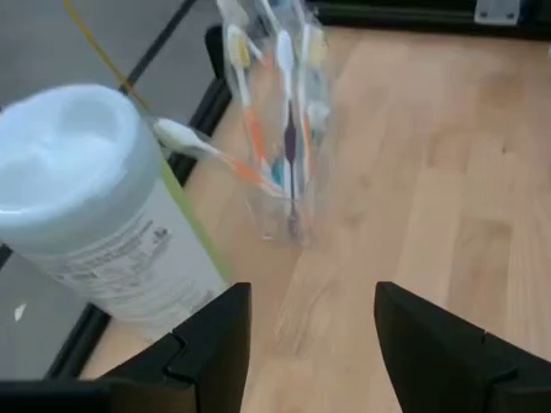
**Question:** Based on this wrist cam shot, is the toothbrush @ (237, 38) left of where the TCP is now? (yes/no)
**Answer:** Yes.

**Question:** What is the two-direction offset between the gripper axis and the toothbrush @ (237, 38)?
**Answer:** Left 4.0 cm, then up 8.7 cm.

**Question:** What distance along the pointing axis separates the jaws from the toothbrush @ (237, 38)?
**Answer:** 24.9 cm.

